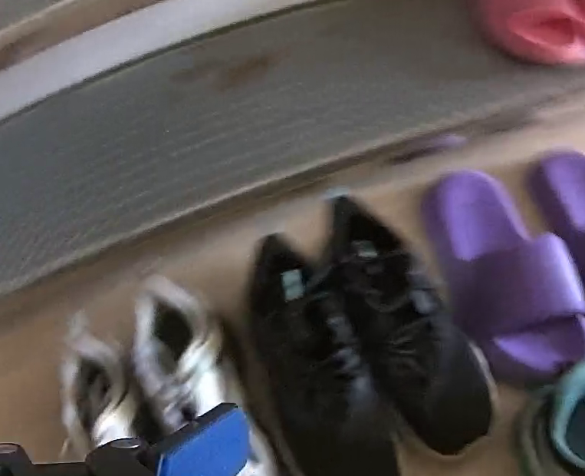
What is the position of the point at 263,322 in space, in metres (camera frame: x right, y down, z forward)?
(-0.024, 0.065, 0.447)

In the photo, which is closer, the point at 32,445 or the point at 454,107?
the point at 32,445

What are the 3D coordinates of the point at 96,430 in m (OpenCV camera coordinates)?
(-0.160, 0.144, 0.414)

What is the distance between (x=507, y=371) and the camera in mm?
464

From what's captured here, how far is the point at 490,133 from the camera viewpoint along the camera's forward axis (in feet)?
2.07

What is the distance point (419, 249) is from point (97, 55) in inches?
19.29

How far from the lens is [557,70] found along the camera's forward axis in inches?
24.13

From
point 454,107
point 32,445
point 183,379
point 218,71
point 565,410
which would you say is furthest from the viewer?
point 218,71

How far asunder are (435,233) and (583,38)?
315 millimetres

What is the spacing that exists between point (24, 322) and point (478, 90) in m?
0.57

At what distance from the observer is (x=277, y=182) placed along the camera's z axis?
0.58 metres

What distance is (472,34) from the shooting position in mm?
664

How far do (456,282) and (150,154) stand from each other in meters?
0.36

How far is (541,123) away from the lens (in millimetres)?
630

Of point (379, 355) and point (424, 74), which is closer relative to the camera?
point (379, 355)

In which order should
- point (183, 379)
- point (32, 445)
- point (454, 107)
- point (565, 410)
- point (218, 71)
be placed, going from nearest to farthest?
point (565, 410) → point (183, 379) → point (32, 445) → point (454, 107) → point (218, 71)

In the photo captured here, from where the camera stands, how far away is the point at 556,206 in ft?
1.79

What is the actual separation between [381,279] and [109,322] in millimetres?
297

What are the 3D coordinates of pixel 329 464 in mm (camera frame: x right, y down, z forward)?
(23, 172, 415)

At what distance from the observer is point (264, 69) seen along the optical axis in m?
0.68

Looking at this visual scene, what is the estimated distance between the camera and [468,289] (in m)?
0.50

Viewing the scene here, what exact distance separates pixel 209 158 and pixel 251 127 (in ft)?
0.19

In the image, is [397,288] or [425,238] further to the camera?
[425,238]
